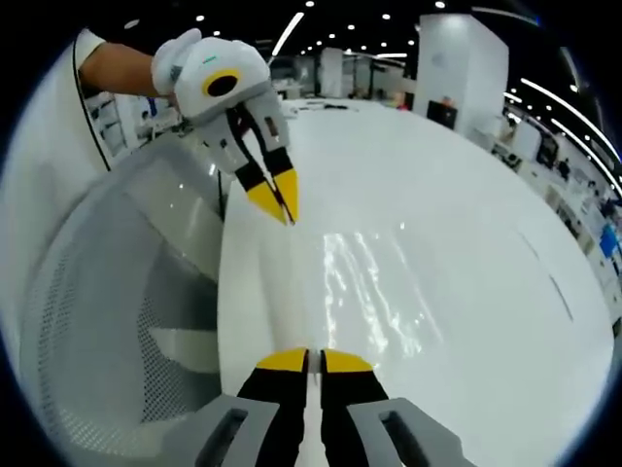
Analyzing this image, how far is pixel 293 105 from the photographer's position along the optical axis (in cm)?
100.1

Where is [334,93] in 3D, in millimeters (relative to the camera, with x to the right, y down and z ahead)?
(526, -3514, 3706)

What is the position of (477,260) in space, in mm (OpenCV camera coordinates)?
(245, 19, 230)

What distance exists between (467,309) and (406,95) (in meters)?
3.461

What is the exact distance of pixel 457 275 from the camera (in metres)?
0.214

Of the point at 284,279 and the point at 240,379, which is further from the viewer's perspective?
the point at 284,279

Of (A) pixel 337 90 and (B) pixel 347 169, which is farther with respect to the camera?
(A) pixel 337 90

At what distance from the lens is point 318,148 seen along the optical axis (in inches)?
18.66

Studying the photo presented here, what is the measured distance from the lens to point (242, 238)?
0.256 metres

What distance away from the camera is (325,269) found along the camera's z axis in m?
0.225

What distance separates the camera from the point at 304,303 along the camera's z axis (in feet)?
0.645

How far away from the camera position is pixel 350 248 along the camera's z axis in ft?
0.804

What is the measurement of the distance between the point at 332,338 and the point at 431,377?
106 mm

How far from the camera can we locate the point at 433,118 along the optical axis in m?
1.789

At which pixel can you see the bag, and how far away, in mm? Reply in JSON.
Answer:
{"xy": [364, 282], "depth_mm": 212}

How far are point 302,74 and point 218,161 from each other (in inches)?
195.20

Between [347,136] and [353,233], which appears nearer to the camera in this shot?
[353,233]

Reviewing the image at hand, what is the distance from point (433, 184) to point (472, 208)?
0.101 metres
